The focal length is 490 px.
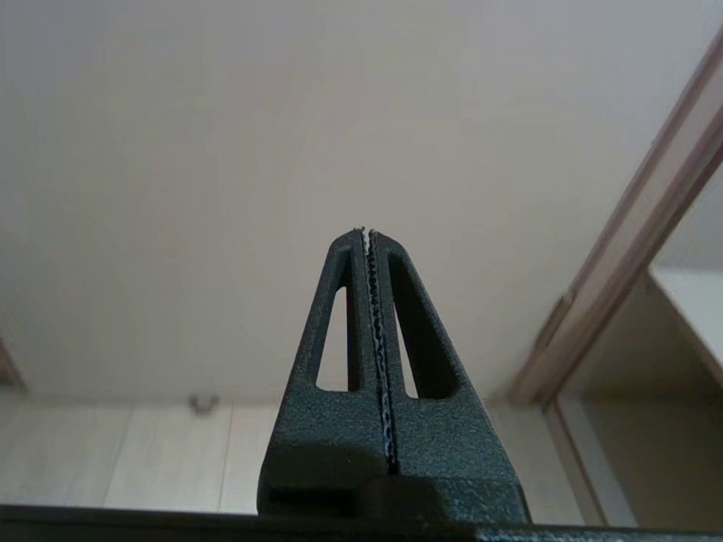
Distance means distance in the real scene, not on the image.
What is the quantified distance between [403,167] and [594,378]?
22.98 inches

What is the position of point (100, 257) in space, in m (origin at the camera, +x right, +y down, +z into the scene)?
(-0.378, -0.020, 0.673)

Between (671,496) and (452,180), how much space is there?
2.236 ft

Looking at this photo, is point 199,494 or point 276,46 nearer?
point 276,46

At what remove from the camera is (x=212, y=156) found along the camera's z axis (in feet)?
1.913

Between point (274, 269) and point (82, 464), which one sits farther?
point (82, 464)

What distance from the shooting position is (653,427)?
95.5cm

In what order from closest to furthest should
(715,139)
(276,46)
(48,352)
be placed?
(276,46), (715,139), (48,352)

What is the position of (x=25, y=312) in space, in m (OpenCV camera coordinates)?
(-0.538, 0.066, 0.732)

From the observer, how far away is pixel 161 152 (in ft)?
1.877

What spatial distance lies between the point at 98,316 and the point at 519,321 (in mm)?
698

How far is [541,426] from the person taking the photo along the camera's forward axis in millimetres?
1003

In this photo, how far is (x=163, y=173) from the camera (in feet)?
1.940

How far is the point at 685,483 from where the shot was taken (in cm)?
88.1

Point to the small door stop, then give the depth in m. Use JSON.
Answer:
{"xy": [202, 403], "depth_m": 0.917}

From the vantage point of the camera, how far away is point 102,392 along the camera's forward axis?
890mm

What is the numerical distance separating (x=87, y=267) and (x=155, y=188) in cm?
18.8

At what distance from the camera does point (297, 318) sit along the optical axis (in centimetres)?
79.3
